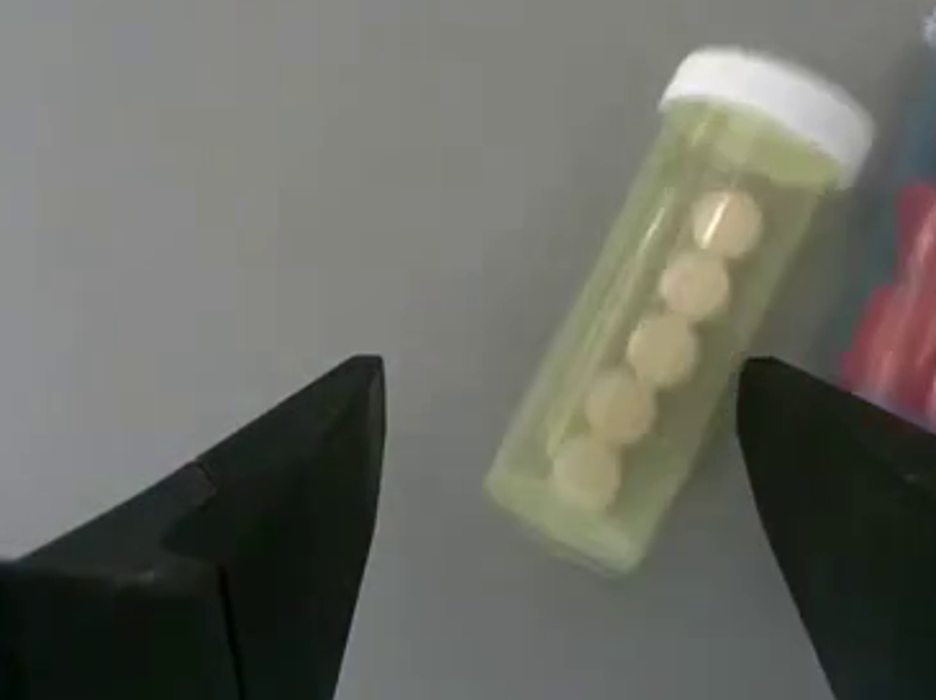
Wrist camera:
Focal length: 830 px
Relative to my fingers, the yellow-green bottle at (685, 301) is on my right.
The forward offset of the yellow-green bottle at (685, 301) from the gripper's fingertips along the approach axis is 0.6 centimeters.
